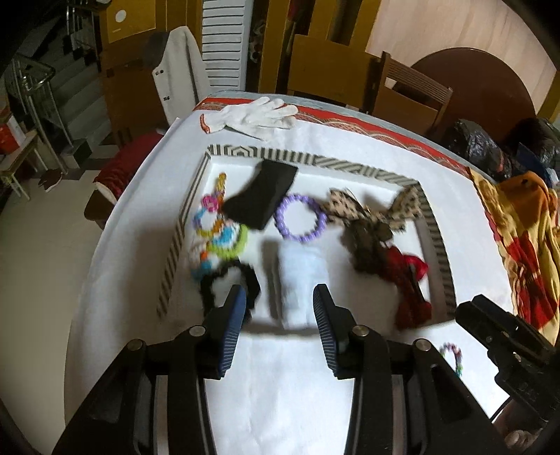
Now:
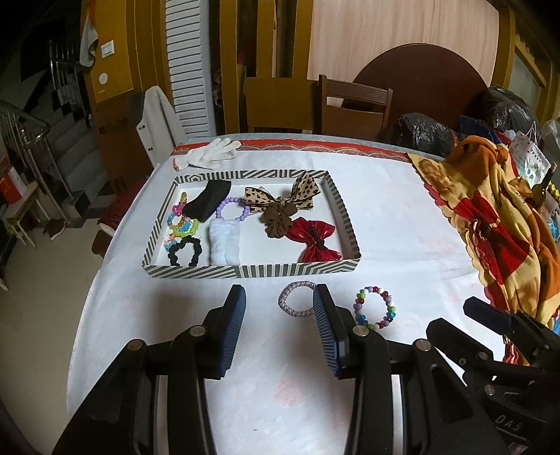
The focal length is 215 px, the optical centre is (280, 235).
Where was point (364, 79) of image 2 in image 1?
[424, 69]
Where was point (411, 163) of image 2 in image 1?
[472, 181]
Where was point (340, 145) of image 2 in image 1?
[409, 141]
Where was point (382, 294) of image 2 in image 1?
[456, 353]
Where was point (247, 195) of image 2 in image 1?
[334, 202]
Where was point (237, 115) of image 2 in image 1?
[276, 74]
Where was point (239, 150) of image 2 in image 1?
[296, 119]
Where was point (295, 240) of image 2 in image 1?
[385, 280]
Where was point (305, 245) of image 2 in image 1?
[395, 288]
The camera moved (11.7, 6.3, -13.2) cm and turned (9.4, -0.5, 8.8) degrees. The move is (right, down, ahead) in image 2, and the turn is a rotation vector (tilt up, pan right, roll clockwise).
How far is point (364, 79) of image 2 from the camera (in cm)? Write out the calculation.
In image 1: (424, 69)
Lens distortion: too large to triangulate
Depth ~ 90.0 cm
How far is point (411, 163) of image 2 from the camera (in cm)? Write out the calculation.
In image 1: (472, 181)
Lens distortion: too large to triangulate
Depth ~ 58.5 cm
